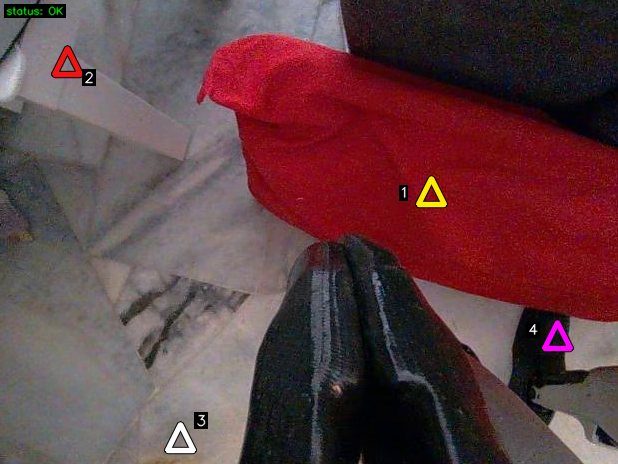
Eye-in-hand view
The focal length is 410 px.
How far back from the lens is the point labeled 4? approximately 59.4 cm
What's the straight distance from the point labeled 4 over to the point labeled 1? approximately 40.7 cm
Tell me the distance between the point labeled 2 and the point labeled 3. approximately 57.2 cm
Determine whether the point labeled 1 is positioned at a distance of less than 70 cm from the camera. yes
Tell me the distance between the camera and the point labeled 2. approximately 34.8 cm
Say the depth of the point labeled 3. approximately 65.8 cm
